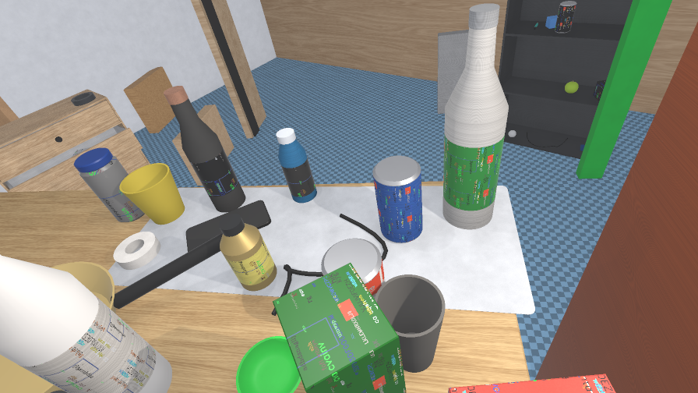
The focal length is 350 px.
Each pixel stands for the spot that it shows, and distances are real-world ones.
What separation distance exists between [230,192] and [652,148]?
2.214 ft

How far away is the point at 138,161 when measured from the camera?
199.6 centimetres

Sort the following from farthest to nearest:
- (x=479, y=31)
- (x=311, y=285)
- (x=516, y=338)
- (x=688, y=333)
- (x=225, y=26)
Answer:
(x=225, y=26), (x=688, y=333), (x=516, y=338), (x=479, y=31), (x=311, y=285)

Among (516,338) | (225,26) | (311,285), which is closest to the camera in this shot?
(311,285)

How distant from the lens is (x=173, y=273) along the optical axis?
49.8cm

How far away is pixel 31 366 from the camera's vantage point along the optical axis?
12.18 inches

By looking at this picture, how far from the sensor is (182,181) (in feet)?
7.77

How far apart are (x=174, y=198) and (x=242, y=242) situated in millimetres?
268

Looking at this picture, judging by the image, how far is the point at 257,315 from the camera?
1.595 feet

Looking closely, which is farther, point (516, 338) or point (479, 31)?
point (516, 338)

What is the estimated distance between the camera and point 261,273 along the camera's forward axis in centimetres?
50.0

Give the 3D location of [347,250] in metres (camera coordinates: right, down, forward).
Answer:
(-0.001, 0.059, 0.387)

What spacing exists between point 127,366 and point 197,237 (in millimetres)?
265

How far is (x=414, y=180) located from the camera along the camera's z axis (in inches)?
18.29

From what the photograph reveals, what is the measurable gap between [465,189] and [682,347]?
34.6 centimetres

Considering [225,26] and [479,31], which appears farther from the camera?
[225,26]

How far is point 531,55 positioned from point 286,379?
2.11 meters

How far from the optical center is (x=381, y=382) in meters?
0.26

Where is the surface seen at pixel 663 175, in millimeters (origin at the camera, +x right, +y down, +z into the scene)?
(441, -29, 495)

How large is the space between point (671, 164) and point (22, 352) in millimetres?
754

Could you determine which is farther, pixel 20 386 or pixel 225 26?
pixel 225 26

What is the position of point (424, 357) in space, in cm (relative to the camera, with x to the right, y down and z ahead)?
(7.9, 16.8, 36.8)

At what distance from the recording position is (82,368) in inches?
13.09
